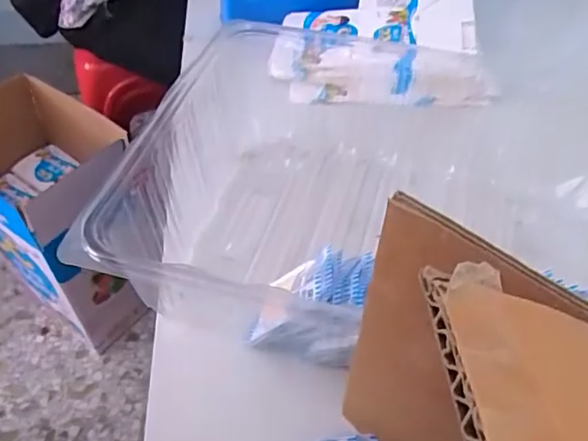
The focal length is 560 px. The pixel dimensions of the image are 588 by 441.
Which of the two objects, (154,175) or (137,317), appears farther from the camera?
(137,317)

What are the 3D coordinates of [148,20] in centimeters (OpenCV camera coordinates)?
(-26.4, -35.6, 101.6)

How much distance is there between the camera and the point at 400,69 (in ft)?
2.331

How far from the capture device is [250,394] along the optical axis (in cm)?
48.9

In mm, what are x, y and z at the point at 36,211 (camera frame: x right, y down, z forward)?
(-418, -13, 890)

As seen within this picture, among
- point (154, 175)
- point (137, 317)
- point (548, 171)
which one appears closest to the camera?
point (154, 175)

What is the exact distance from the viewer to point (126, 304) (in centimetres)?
123.4

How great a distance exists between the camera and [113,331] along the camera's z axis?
1.232 m

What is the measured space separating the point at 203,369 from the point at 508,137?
419 mm

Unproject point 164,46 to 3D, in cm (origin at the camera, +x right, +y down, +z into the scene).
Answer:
(-24.4, -32.1, 104.9)

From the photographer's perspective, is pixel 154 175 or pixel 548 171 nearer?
pixel 154 175

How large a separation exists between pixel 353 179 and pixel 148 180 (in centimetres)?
26.1

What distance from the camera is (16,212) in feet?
2.951

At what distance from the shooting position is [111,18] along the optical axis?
38.82 inches

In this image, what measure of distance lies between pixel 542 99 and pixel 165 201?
1.337 ft

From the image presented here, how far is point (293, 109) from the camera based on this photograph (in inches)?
29.06

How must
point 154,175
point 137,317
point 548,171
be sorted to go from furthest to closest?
point 137,317 > point 548,171 > point 154,175

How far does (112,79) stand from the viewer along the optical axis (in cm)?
117.3

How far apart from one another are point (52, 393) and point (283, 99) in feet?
2.715

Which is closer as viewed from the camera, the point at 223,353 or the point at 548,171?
the point at 223,353

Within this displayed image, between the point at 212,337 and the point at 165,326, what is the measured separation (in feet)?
0.144

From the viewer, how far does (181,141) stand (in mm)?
535

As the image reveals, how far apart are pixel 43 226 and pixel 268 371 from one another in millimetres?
582
